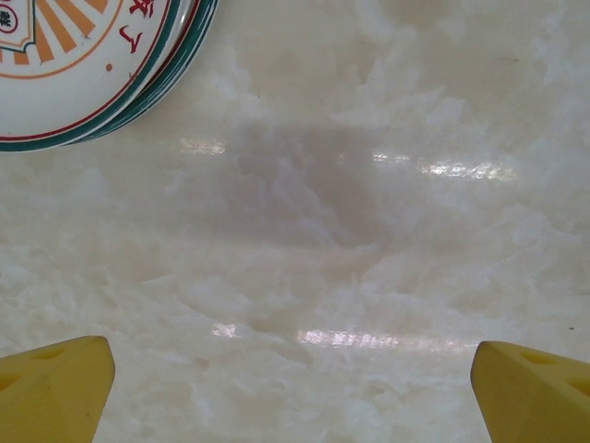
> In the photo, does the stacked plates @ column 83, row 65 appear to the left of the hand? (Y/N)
Y
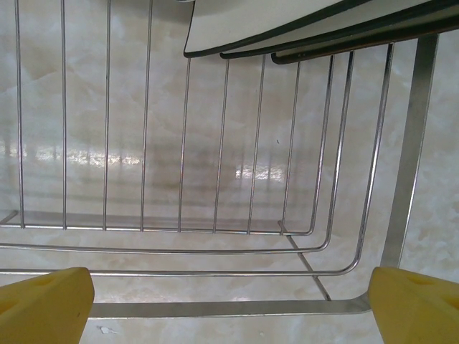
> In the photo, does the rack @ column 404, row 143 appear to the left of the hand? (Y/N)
N
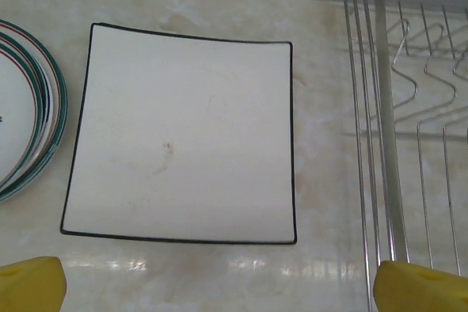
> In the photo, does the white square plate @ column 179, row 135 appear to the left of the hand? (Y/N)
Y
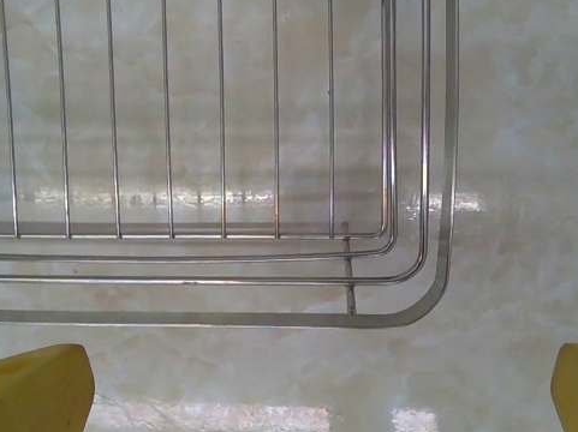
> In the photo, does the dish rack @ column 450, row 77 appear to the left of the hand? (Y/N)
N
